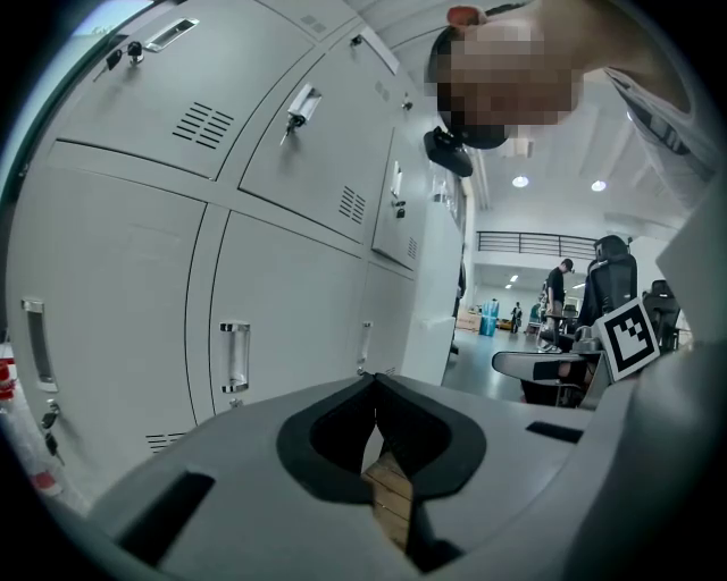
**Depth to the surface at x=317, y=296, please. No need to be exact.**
305 mm.

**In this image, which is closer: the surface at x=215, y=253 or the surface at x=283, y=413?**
The surface at x=283, y=413.

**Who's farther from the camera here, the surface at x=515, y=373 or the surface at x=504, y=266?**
The surface at x=504, y=266.

